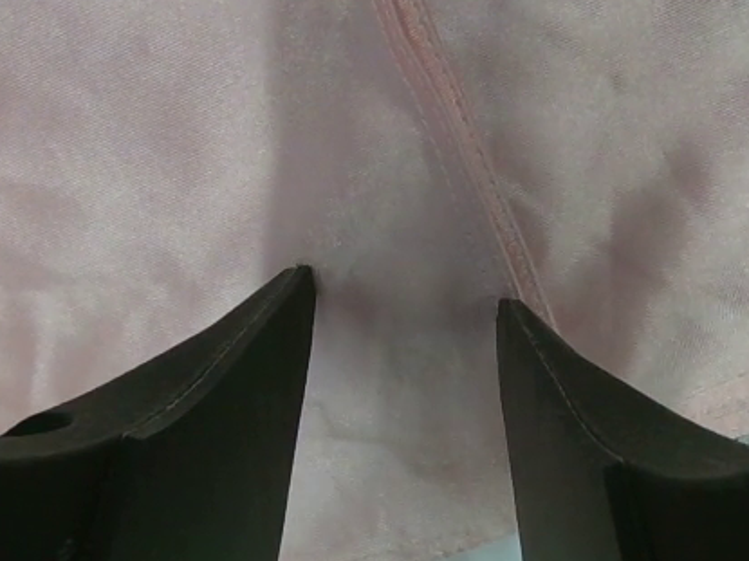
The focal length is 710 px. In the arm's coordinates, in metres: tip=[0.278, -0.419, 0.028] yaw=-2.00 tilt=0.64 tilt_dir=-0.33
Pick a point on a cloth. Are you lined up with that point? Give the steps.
Cloth: pixel (459, 47)
Where the gripper would land if lowered straight down: (398, 303)
Offset right in the picture ≈ 0.013 m
Offset up in the picture ≈ 0.055 m
Picture right, in the arm's axes = (cos(yaw), sin(yaw)) = (cos(-2.00), sin(-2.00)) = (-0.416, -0.909)
Picture up, in the arm's axes = (-sin(yaw), cos(yaw)) = (0.909, -0.416)
Move = offset right · picture right + offset up · picture up = 0.013 · (-0.416, -0.909) + 0.055 · (0.909, -0.416) = (0.045, -0.035) m
New position = tip + move = (0.278, -0.419) + (0.045, -0.035) = (0.323, -0.454) m
Length of the move = √(0.045² + (-0.035)²) = 0.057 m
Lined up (within 0.02 m)? 0.057 ≥ 0.02, so no
